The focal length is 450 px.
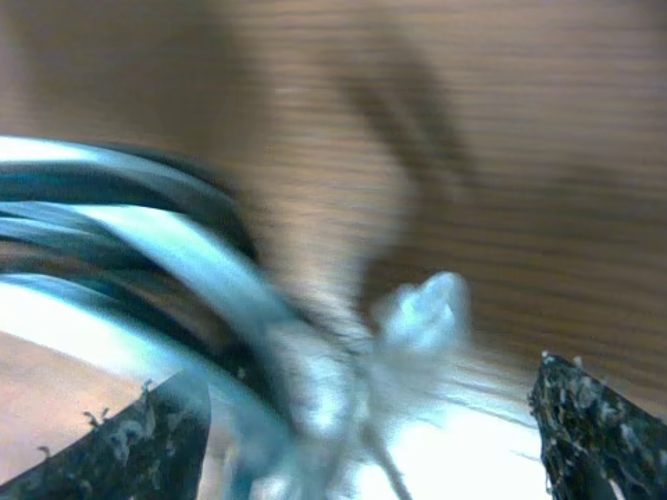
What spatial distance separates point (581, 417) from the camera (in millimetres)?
73

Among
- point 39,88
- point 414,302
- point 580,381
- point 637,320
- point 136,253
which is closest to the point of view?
point 580,381

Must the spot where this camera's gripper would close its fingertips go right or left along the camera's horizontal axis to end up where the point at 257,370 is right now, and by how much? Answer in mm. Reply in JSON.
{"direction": "left", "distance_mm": 31}

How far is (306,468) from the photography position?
0.474 feet

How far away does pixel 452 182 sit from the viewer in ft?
0.422

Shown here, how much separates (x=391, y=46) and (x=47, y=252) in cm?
15.4

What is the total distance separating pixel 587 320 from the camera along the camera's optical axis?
114mm

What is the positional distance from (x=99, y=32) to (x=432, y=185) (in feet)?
0.506

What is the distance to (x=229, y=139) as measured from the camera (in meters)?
0.161

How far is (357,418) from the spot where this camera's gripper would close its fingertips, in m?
0.047

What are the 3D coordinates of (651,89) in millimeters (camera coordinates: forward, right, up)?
(109, 81, 41)

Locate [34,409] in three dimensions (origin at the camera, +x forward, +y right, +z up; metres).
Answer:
(0.198, -0.127, -0.068)

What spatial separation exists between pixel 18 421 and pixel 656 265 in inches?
9.68

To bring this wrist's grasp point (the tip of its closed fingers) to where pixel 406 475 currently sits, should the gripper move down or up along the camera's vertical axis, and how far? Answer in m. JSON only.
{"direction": "down", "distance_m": 0.032}

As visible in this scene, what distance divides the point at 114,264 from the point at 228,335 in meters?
0.056

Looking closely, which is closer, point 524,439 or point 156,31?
point 524,439

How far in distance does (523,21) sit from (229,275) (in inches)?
4.73

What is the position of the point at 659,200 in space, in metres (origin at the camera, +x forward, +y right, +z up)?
(0.107, 0.082, 0.012)

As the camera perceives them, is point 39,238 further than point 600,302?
Yes

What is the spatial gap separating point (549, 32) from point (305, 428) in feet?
0.453

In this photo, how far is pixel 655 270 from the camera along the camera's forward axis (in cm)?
10.8

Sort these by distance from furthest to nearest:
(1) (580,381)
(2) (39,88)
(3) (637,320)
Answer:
1. (2) (39,88)
2. (3) (637,320)
3. (1) (580,381)

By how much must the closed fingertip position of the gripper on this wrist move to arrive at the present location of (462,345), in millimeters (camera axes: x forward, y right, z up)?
(32, 31, 7)

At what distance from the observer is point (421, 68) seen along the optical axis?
0.133 m

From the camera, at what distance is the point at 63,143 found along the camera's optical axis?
19.4 cm

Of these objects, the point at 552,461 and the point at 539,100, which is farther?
the point at 539,100

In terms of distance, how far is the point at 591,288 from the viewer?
4.46 inches
